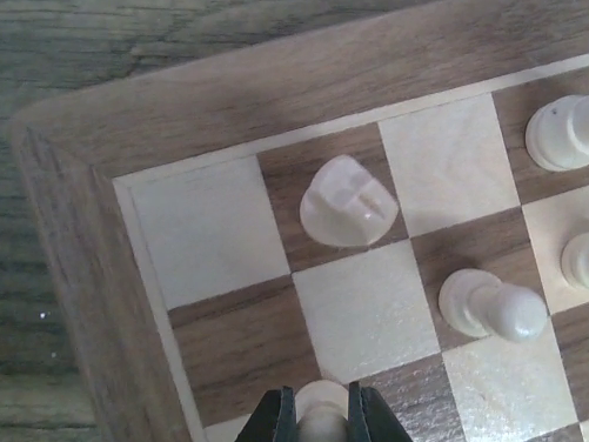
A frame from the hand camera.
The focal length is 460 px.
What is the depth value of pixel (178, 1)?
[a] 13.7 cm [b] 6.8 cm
a
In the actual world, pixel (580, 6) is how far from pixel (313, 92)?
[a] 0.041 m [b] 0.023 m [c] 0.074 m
c
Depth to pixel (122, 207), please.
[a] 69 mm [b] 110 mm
b
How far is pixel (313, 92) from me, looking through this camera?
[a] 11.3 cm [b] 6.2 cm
a
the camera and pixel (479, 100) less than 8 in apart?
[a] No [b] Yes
b
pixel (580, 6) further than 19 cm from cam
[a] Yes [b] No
b
